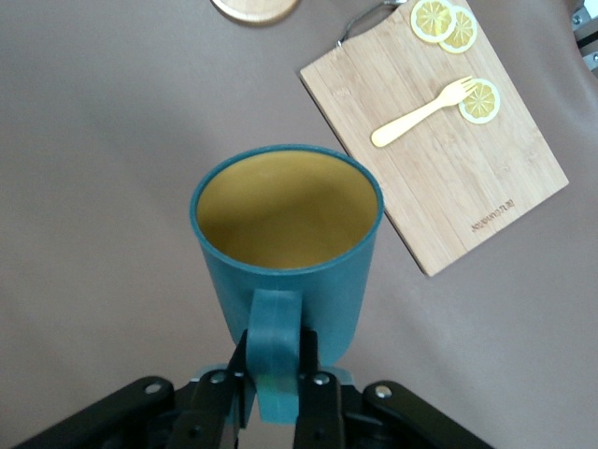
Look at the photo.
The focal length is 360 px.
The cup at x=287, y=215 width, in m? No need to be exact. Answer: Roughly 0.07 m.
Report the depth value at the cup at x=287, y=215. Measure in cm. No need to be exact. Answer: Roughly 21 cm.
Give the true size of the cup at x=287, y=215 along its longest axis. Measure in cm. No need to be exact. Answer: Roughly 11 cm.
